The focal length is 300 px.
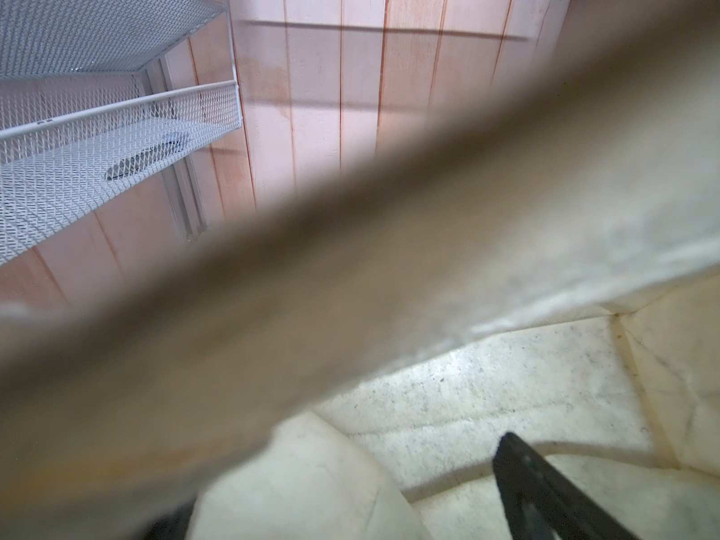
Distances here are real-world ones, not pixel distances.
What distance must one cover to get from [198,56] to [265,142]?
0.12 meters

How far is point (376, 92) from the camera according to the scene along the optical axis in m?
0.40

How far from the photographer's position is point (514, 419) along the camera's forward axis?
0.23 meters

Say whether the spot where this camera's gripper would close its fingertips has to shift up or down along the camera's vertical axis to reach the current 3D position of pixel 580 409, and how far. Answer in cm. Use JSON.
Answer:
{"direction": "down", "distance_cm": 4.8}

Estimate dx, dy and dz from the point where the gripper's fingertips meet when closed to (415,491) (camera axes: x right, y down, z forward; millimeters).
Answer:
(40, 76, 94)

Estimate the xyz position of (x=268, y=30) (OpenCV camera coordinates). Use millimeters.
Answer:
(-110, -268, 367)

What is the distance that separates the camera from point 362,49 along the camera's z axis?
375 millimetres

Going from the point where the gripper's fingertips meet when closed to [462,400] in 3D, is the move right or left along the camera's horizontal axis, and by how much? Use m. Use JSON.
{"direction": "right", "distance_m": 0.086}

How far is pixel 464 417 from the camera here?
0.23 m

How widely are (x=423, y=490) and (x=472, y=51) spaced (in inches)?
16.85

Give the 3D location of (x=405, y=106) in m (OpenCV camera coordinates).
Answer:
(0.058, -0.199, 0.404)

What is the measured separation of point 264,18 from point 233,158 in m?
0.17

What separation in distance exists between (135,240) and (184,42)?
0.749 feet

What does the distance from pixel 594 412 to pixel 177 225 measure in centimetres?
48.6

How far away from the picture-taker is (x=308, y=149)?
432 millimetres

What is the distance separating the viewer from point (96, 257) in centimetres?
30.4

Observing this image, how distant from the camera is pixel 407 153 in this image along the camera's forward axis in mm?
430

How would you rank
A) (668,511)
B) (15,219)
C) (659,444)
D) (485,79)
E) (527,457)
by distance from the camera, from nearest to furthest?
(527,457) < (15,219) < (668,511) < (659,444) < (485,79)

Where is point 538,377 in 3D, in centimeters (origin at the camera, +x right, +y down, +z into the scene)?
(15.1, 8.6, 26.1)

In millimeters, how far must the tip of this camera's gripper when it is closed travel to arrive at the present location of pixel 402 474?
128

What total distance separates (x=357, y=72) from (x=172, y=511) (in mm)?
428

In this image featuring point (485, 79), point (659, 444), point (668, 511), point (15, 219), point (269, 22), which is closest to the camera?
point (15, 219)

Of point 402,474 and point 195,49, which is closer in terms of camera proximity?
point 402,474

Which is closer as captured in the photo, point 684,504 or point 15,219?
point 15,219

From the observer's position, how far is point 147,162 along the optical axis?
0.25 metres

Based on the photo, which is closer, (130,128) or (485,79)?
(130,128)

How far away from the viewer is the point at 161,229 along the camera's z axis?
14.72 inches
